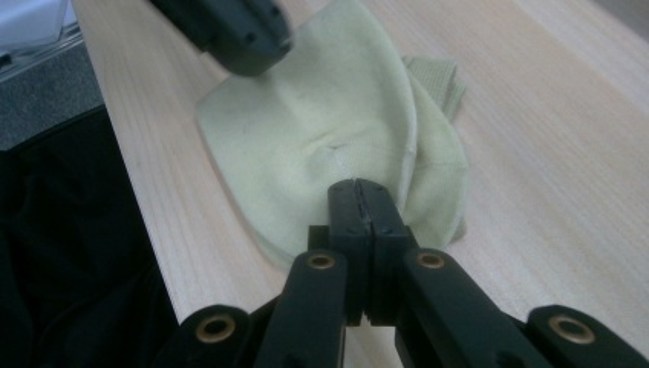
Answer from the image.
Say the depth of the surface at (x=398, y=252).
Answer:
6.9 cm
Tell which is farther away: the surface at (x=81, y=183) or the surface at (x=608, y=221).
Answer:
the surface at (x=81, y=183)
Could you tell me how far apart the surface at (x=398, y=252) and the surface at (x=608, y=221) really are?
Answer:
9.5 cm
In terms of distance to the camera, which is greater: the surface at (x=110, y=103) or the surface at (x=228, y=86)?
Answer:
the surface at (x=110, y=103)
